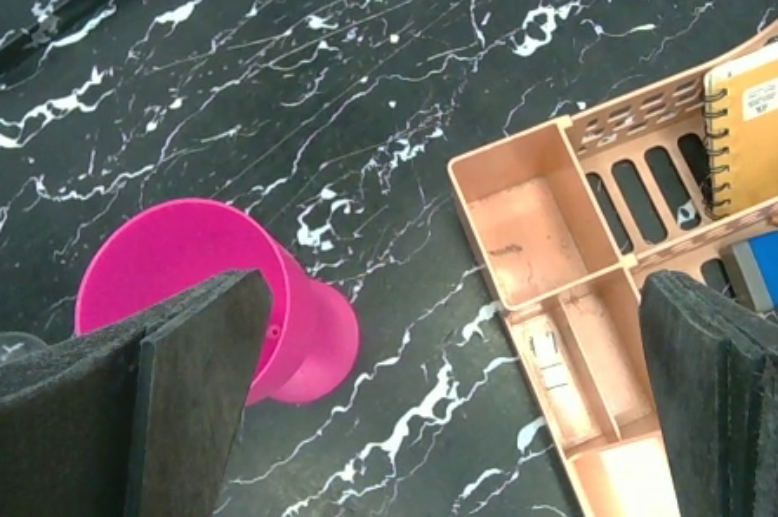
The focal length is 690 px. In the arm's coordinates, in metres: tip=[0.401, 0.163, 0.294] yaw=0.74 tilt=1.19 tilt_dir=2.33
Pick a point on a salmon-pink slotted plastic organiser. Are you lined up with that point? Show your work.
Salmon-pink slotted plastic organiser: at (527, 217)
Spot straight below the gripper: (475, 374)
Error right in the image ≈ 0.032 m
Error up in the image ≈ 0.095 m
Image right, in the arm's axes = (cos(yaw), sin(yaw)) = (cos(0.74), sin(0.74)) = (0.738, 0.674)
Image up, in the arm's axes = (-sin(yaw), cos(yaw)) = (-0.674, 0.738)
Move = error right × image right + error up × image up = 0.032 × (0.738, 0.674) + 0.095 × (-0.674, 0.738) = (-0.040, 0.092) m
New position = tip + move = (0.401, 0.163) + (-0.040, 0.092) = (0.361, 0.255) m
Length of the move = √((-0.040)² + 0.092²) = 0.100 m
Lined up (within 0.02 m)? 0.100 ≥ 0.02, so no
